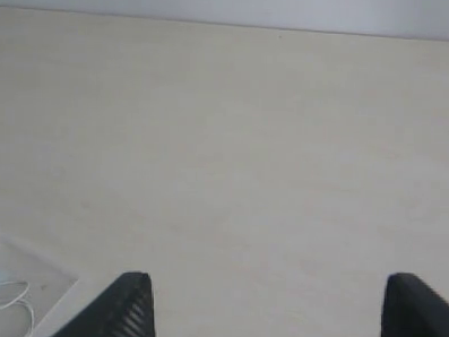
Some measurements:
the case near (x=14, y=262) offset from gripper (L/R): left by 21.5 centimeters
depth reading for the case near (x=14, y=262): 48.8 centimeters
